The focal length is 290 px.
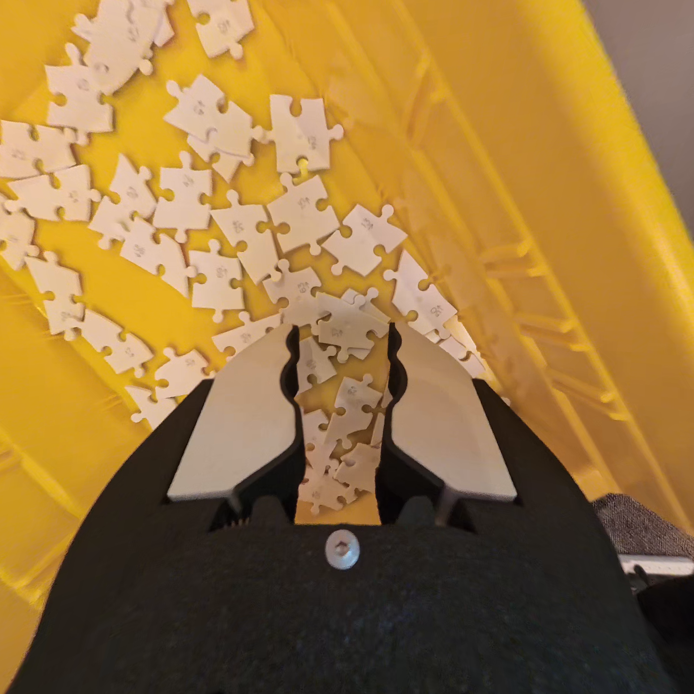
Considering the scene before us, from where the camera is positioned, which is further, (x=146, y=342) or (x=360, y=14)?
(x=146, y=342)

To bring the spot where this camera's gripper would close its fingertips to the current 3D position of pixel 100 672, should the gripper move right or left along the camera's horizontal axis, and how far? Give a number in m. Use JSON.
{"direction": "left", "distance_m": 0.030}

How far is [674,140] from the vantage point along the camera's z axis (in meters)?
0.13

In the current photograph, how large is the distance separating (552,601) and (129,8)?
231mm

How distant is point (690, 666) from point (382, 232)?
32.6cm

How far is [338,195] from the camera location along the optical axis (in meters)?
0.14

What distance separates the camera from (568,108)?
44mm

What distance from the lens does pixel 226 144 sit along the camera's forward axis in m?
0.13

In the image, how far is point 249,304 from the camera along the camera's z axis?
150mm

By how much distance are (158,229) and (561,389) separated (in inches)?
7.38

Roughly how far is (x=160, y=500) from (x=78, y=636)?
2.0cm

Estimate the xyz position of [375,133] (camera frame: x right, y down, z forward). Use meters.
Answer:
(0.010, -0.077, 0.105)

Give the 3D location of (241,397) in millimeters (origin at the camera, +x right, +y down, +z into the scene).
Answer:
(-31, 15, 85)

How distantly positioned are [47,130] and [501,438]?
226mm

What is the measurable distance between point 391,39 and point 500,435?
99mm

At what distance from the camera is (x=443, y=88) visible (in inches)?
2.50

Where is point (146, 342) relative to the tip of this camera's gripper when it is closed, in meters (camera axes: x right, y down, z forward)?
(-0.108, 0.007, 0.015)

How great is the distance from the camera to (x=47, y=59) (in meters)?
0.13

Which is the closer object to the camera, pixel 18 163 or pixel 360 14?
pixel 360 14

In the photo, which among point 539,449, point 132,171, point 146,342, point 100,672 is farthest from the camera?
point 146,342

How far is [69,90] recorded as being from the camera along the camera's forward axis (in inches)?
5.19

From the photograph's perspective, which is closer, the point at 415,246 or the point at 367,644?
the point at 367,644

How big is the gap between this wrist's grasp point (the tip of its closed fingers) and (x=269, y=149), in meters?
0.09

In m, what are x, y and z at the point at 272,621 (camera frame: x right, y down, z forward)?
(-0.011, 0.039, 0.041)

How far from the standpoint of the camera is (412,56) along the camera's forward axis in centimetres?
6.6

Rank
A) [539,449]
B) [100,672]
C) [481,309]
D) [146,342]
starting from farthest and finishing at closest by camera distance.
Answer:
[146,342], [481,309], [539,449], [100,672]

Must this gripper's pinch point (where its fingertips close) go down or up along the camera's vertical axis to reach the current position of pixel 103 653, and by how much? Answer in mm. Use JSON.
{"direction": "down", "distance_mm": 50}
